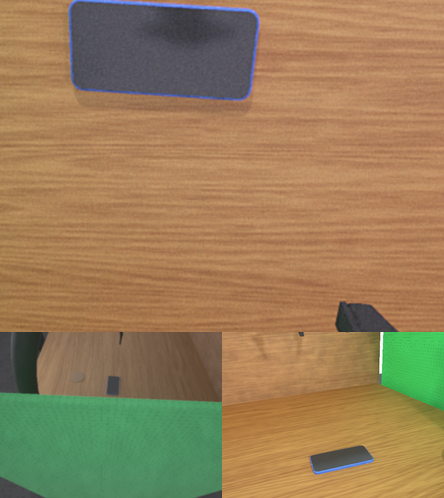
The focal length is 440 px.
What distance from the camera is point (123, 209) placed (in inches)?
16.56

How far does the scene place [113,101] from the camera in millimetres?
380

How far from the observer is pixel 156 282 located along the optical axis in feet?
1.492

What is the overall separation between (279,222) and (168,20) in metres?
0.215

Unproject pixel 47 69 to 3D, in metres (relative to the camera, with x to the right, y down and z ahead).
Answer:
(-0.150, -0.083, 0.366)

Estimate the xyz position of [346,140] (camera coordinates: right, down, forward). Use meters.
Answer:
(0.110, -0.023, 0.407)

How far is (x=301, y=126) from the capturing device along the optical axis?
15.73 inches

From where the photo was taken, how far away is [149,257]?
443 mm

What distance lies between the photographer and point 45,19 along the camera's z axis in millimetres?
351

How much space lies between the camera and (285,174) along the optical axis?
0.416 meters

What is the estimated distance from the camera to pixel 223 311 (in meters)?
0.473

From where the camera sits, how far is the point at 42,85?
0.371m

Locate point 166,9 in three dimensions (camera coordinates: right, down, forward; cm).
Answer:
(-4.4, -12.4, 34.7)
